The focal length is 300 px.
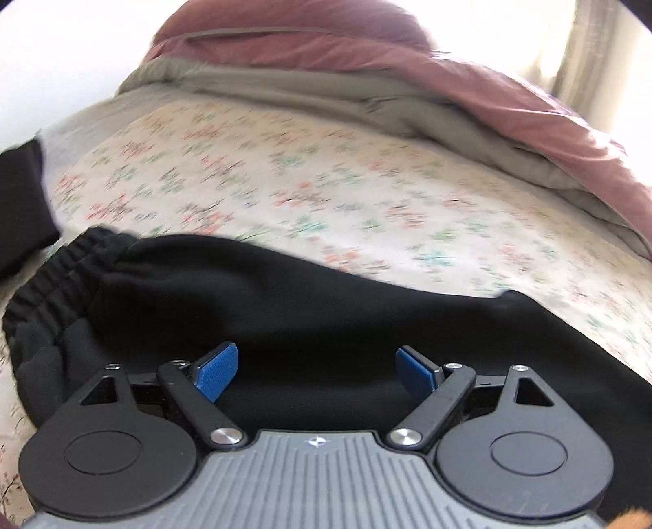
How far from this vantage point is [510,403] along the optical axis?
0.066m

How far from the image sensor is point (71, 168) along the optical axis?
0.989ft

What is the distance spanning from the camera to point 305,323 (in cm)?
17.0

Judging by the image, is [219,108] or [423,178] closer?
[423,178]

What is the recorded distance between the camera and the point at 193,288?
152 millimetres

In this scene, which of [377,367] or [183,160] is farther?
[183,160]

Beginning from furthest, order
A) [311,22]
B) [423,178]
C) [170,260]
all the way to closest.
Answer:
[311,22] > [423,178] > [170,260]

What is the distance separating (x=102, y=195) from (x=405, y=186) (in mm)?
362

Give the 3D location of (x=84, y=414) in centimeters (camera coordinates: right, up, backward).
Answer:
(-6.1, -3.5, -5.6)

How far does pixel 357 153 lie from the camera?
1.307ft

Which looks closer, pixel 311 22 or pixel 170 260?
pixel 170 260

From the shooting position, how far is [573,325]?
0.793ft

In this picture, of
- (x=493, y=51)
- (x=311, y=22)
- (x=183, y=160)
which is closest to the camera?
(x=183, y=160)

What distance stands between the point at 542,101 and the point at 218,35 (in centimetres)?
73.1

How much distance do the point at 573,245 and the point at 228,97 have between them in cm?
70.4

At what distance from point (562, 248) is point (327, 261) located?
0.372m

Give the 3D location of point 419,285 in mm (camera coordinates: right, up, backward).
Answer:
(87, -6, -247)

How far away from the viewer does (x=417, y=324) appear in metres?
0.188

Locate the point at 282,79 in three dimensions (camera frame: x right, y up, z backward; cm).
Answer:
(-6.7, 38.6, -49.7)

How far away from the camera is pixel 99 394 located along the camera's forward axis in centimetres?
7.2

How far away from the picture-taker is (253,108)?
0.478m

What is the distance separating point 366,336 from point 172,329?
0.111 meters

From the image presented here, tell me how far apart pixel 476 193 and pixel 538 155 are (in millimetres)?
255
